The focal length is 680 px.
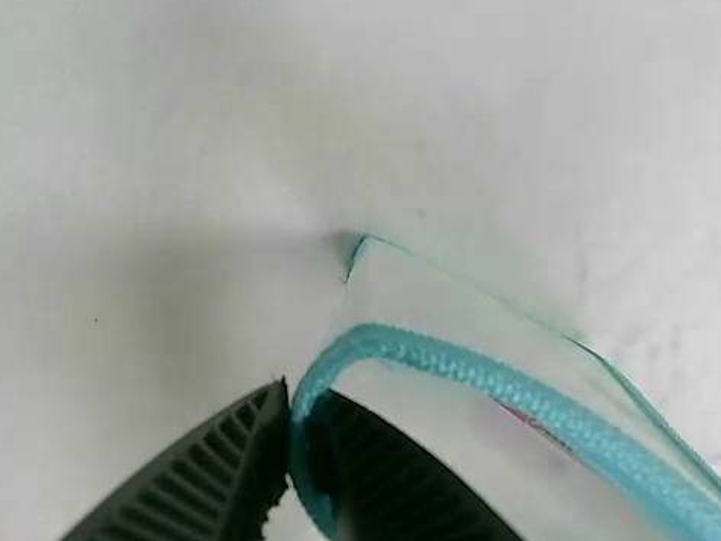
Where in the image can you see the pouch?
[512, 401]

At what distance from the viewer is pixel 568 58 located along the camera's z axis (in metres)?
0.336

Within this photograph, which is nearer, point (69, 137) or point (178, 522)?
point (178, 522)

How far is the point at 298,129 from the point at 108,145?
0.282ft

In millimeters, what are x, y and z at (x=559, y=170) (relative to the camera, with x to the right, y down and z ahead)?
(92, -46, 322)

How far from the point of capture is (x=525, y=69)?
13.05 inches

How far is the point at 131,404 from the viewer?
29.3 cm

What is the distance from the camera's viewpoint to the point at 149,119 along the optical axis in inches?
12.14

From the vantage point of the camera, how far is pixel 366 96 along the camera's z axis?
31.9 cm

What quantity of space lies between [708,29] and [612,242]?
4.78 inches

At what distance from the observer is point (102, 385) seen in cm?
29.3

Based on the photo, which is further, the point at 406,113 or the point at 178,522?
the point at 406,113

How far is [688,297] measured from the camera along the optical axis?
319 millimetres

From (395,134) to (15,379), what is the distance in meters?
0.200

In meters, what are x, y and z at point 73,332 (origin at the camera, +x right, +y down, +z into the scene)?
(-0.125, 0.027, 0.295)

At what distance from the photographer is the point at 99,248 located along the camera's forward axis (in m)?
0.299

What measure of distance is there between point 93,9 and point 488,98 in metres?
0.189
